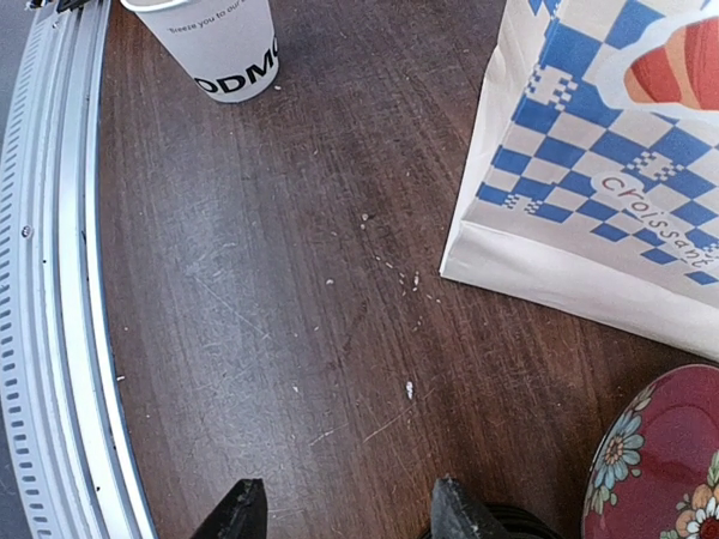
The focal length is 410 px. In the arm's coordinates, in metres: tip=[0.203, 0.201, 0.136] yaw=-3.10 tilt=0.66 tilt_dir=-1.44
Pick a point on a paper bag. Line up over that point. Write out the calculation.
Paper bag: pixel (587, 216)
Spot straight below the gripper: (364, 436)
Error right in the image ≈ 0.081 m
Error up in the image ≈ 0.080 m
Image right, in the arm's axes = (cos(yaw), sin(yaw)) = (cos(-3.10), sin(-3.10)) = (-0.999, -0.042)
Image up, in the arm's axes = (-sin(yaw), cos(yaw)) = (0.042, -0.999)
Move = error right × image right + error up × image up = 0.081 × (-0.999, -0.042) + 0.080 × (0.042, -0.999) = (-0.078, -0.083) m
Goal = tip + move = (0.203, 0.201) + (-0.078, -0.083) = (0.125, 0.118) m
Length of the move = √((-0.078)² + (-0.083)²) = 0.114 m
Lined up before the move (within 0.02 m)? 0.114 ≥ 0.02, so no
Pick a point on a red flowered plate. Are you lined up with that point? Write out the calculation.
Red flowered plate: pixel (651, 509)
Spot straight below the gripper: (364, 436)
Error right in the image ≈ 0.184 m
Error up in the image ≈ -0.070 m
Image right, in the arm's axes = (cos(yaw), sin(yaw)) = (cos(-3.10), sin(-3.10)) = (-0.999, -0.042)
Image up, in the arm's axes = (-sin(yaw), cos(yaw)) = (0.042, -0.999)
Move = error right × image right + error up × image up = 0.184 × (-0.999, -0.042) + (-0.070) × (0.042, -0.999) = (-0.187, 0.062) m
Goal = tip + move = (0.203, 0.201) + (-0.187, 0.062) = (0.016, 0.263) m
Length of the move = √((-0.187)² + 0.062²) = 0.197 m
Lined up (within 0.02 m)? 0.197 ≥ 0.02, so no
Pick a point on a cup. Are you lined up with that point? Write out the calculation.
Cup: pixel (222, 41)
Spot straight below the gripper: (364, 436)
Error right in the image ≈ -0.072 m
Error up in the image ≈ 0.220 m
Image right, in the arm's axes = (cos(yaw), sin(yaw)) = (cos(-3.10), sin(-3.10)) = (-0.999, -0.042)
Image up, in the arm's axes = (-sin(yaw), cos(yaw)) = (0.042, -0.999)
Move = error right × image right + error up × image up = -0.072 × (-0.999, -0.042) + 0.220 × (0.042, -0.999) = (0.081, -0.217) m
Goal = tip + move = (0.203, 0.201) + (0.081, -0.217) = (0.284, -0.016) m
Length of the move = √(0.081² + (-0.217)²) = 0.232 m
Lined up (within 0.02 m)? 0.232 ≥ 0.02, so no
